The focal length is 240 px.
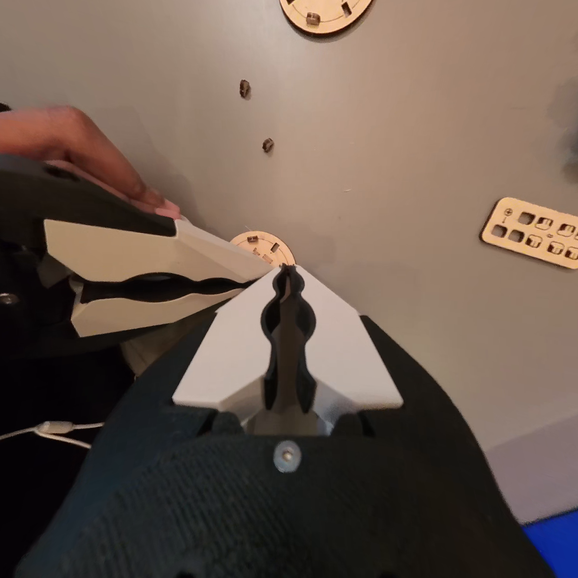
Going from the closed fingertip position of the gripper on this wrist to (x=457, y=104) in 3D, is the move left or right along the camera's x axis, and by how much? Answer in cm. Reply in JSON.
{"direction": "right", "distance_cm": 8.8}

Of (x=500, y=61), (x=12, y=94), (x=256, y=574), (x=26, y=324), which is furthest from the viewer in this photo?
(x=12, y=94)

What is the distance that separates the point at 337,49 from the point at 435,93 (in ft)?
0.19

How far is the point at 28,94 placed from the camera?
16.1 cm

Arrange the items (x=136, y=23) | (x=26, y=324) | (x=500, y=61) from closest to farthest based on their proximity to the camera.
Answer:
(x=26, y=324), (x=500, y=61), (x=136, y=23)

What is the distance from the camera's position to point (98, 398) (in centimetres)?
18.1

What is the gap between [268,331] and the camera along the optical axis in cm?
10.3

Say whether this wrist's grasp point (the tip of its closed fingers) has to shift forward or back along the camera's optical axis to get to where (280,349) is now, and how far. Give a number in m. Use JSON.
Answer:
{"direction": "forward", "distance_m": 0.021}

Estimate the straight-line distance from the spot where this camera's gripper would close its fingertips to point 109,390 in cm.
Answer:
17.0

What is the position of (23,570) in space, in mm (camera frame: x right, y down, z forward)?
(-44, 46, 40)

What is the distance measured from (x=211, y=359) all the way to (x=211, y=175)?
12.6 centimetres

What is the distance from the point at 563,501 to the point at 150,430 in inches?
10.60

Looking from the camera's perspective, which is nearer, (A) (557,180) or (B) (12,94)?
(A) (557,180)

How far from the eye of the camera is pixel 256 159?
149mm

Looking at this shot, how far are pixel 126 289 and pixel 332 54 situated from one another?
6.44 inches

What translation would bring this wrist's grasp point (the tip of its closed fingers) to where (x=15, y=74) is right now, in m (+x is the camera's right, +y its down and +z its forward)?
(-0.179, -0.126, 0.006)

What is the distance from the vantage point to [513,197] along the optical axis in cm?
13.3

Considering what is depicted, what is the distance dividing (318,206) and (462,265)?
9.3 cm

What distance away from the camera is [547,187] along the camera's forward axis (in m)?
0.13

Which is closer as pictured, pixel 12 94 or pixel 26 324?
pixel 26 324

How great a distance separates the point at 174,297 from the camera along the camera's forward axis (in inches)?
4.93

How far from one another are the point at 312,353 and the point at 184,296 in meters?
0.08

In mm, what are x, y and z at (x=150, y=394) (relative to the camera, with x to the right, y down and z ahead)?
(-38, 29, 66)

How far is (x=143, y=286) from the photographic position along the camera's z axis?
124 millimetres

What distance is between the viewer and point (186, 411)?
0.203 ft

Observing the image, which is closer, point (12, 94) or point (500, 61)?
point (500, 61)

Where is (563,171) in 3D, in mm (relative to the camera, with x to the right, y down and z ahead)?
(143, -62, 127)
